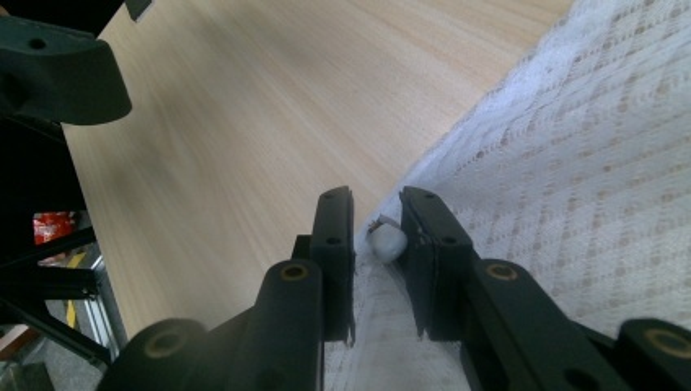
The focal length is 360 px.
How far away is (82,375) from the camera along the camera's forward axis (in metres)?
1.228

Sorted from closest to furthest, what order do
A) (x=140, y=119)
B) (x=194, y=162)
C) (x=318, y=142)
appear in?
(x=318, y=142), (x=194, y=162), (x=140, y=119)

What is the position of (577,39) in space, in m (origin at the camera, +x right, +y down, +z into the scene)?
(0.073, -0.049, 0.110)

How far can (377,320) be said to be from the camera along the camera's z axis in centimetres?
12.1

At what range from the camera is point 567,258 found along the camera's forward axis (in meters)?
0.101

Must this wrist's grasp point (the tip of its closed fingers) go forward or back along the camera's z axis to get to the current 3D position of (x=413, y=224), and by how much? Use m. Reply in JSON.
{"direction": "back", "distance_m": 0.029}

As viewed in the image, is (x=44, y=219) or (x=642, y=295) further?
(x=44, y=219)

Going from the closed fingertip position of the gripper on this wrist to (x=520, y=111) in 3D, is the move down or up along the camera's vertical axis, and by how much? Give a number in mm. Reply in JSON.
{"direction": "up", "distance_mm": 34}

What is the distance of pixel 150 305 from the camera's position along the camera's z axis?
177 mm

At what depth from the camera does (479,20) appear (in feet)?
0.435

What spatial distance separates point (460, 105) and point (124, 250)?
191 millimetres

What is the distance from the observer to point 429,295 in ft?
0.235

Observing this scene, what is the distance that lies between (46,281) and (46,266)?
0.063 metres

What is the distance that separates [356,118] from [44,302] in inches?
63.14

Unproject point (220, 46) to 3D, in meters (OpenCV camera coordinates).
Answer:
(-0.072, -0.086, 0.204)

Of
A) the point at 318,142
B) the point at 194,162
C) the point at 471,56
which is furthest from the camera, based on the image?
the point at 194,162

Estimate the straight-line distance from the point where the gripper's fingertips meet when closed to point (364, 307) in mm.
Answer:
35

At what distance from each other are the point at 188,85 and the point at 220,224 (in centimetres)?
9.4

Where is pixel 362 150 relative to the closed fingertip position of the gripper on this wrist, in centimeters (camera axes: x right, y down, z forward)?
(-0.2, -2.4, 3.0)

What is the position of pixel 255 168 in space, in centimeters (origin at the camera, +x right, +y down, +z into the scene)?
(-4.2, -1.2, 16.8)

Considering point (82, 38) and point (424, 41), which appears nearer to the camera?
point (82, 38)

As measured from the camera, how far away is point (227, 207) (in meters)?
0.169

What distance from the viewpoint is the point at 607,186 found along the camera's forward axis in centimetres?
10.0

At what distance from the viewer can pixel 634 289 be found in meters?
0.092

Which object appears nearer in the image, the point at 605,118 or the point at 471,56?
the point at 605,118

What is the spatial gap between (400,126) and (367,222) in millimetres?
40
